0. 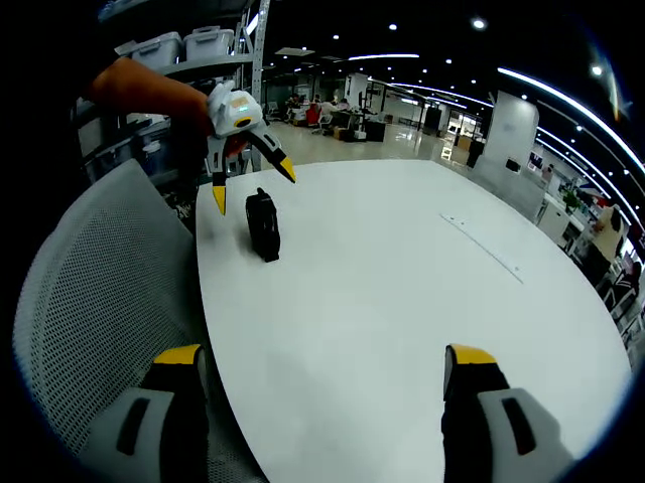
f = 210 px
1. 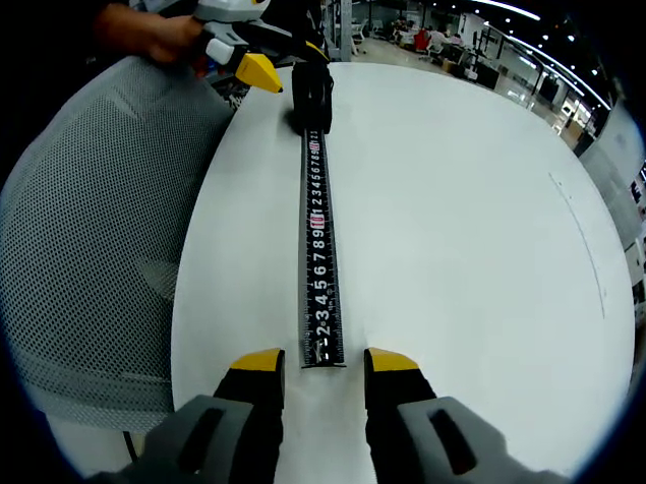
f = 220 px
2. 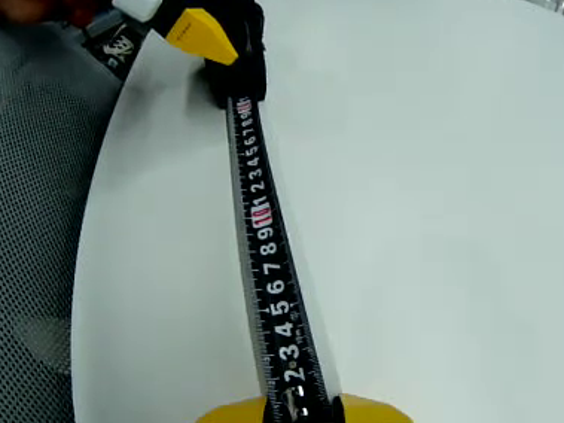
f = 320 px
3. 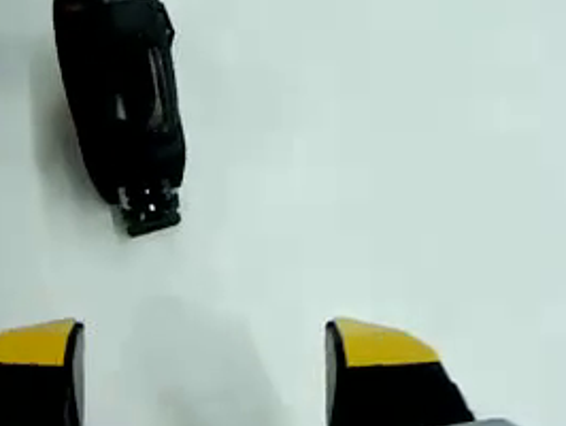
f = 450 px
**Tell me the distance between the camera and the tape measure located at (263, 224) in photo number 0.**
32.1 cm

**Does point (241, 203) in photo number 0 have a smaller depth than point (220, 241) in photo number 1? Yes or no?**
No

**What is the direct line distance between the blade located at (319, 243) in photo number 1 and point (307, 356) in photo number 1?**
7.9 cm

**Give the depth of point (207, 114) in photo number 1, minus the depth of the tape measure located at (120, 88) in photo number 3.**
10.4 cm

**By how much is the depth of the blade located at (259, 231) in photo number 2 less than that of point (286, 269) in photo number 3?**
3.3 cm

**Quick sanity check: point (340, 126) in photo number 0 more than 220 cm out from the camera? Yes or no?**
Yes

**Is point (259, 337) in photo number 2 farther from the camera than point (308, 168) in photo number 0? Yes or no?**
No

